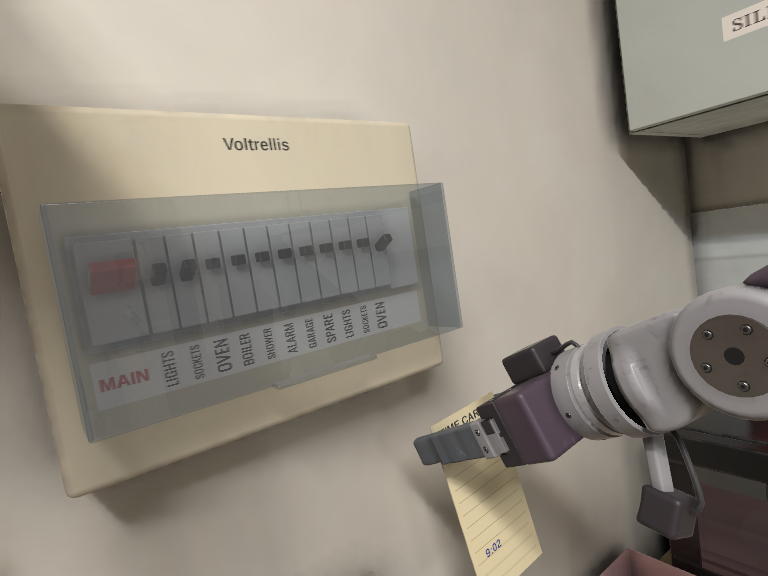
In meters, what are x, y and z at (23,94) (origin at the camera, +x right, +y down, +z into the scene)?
(-0.256, -0.137, 0.338)

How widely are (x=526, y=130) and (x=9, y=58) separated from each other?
585mm

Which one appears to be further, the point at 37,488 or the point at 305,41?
the point at 305,41

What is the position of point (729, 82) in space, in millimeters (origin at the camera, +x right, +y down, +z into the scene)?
(478, -285, 659)

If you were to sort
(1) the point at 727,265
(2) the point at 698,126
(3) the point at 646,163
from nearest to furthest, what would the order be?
1. (2) the point at 698,126
2. (3) the point at 646,163
3. (1) the point at 727,265

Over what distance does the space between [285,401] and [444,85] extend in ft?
1.40

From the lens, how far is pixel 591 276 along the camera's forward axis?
0.77 meters

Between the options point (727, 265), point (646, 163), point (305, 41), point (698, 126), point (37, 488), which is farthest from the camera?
point (727, 265)

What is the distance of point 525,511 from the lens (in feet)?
1.55

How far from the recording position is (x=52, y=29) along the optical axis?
0.35 m

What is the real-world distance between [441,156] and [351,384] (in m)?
0.31

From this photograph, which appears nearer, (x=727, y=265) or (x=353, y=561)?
(x=353, y=561)

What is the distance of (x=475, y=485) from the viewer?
0.44 meters

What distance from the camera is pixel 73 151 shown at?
0.961ft

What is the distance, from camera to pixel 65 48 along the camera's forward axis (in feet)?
1.16

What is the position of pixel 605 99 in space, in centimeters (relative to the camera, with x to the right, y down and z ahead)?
(37.8, -32.2, 81.3)

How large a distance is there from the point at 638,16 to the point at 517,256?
435 millimetres

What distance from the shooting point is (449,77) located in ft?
1.94

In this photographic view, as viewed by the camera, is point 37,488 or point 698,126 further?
point 698,126

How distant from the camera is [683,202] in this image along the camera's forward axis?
3.245 ft

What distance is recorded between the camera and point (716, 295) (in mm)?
229

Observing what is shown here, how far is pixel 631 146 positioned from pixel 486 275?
0.46 meters

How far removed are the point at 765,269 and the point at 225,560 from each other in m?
0.44
